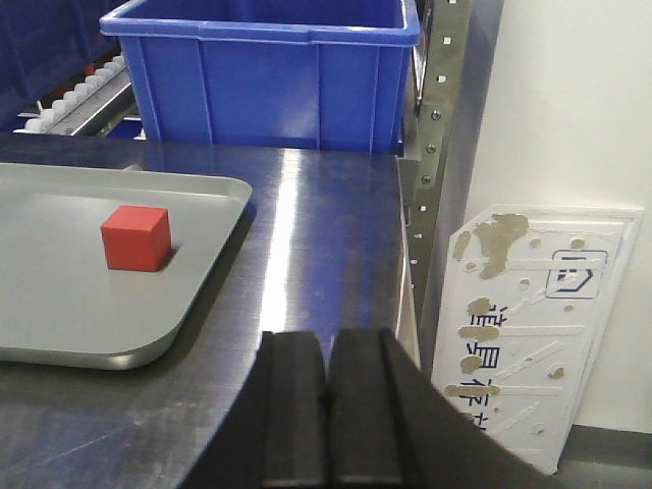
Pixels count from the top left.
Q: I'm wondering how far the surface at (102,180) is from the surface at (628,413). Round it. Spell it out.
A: One hundred sixteen centimetres
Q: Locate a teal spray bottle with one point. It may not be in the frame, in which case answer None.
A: None
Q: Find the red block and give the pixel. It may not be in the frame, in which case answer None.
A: (136,237)
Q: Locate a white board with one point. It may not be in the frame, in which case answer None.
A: (530,326)
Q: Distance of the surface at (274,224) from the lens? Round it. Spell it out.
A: Forty-five centimetres
